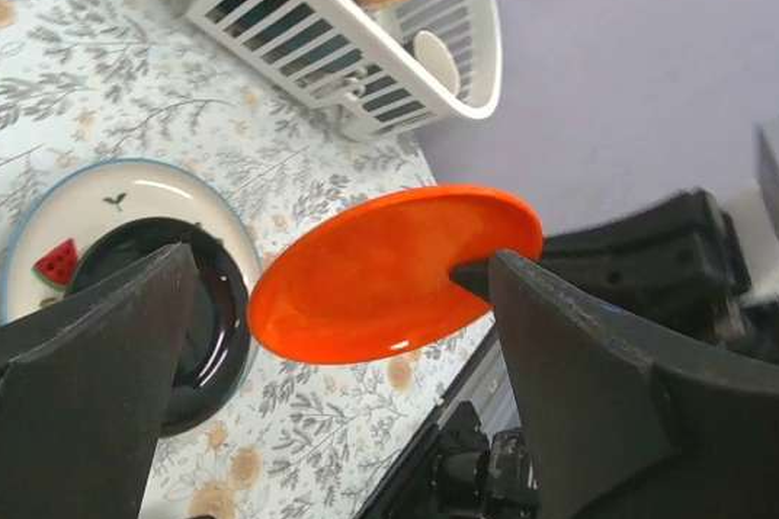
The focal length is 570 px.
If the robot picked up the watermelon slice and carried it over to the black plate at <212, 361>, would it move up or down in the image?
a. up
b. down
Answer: b. down
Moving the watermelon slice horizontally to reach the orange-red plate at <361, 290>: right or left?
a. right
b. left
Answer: a. right
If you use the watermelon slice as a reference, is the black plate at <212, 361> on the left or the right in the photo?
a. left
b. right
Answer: b. right
